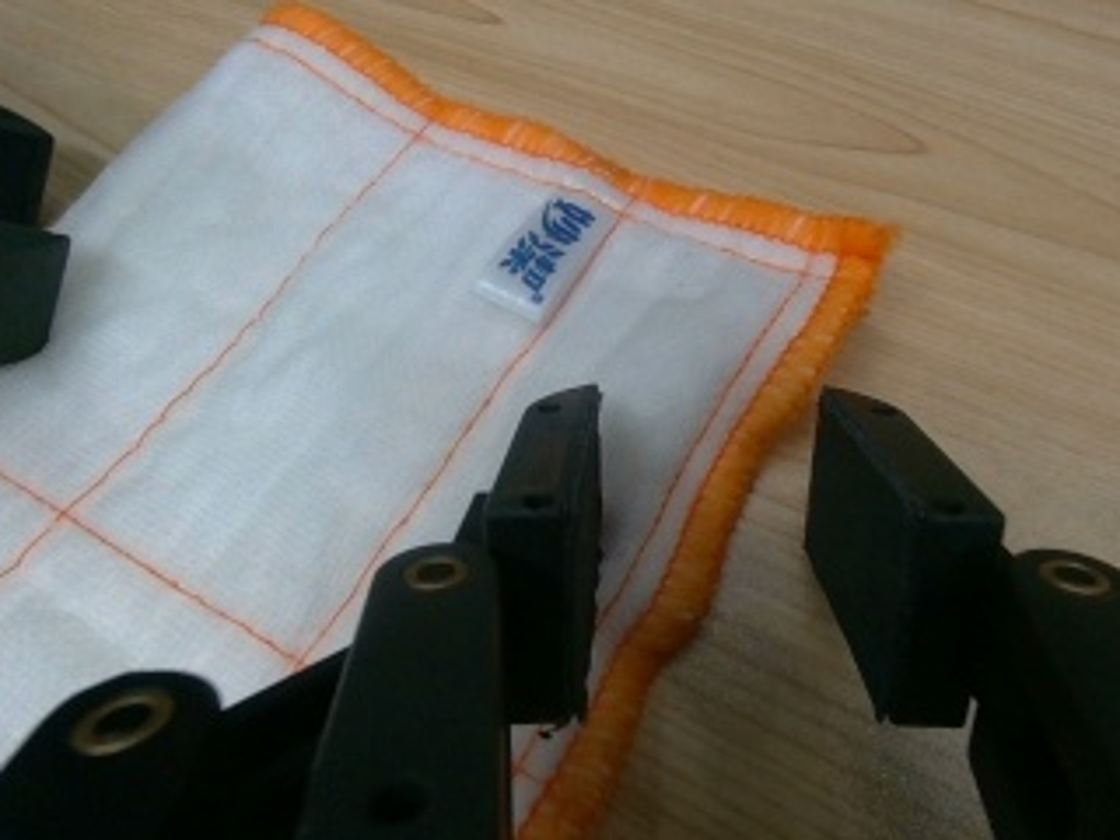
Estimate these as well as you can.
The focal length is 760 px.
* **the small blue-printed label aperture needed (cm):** 1.4
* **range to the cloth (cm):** 13.7
